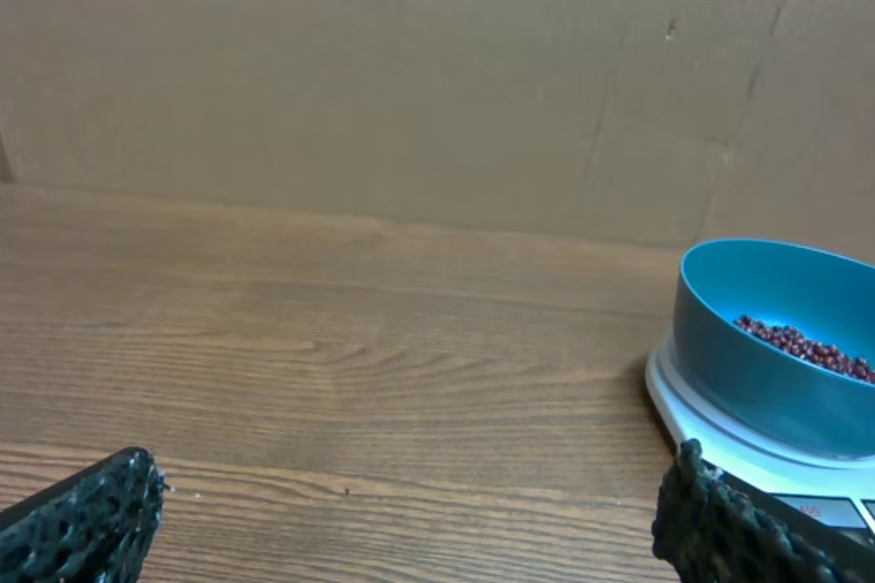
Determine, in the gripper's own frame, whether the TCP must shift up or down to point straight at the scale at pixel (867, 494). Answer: down
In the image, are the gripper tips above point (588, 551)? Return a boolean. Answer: true
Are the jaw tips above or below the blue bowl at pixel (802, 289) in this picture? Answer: below
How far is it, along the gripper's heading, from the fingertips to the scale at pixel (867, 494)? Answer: 0.138 meters
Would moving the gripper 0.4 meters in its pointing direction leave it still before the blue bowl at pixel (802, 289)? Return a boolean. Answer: false
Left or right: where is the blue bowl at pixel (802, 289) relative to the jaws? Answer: right
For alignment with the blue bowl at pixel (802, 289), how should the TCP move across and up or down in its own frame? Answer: 0.275 meters to the right, 0.090 meters down
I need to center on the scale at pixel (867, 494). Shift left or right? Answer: right
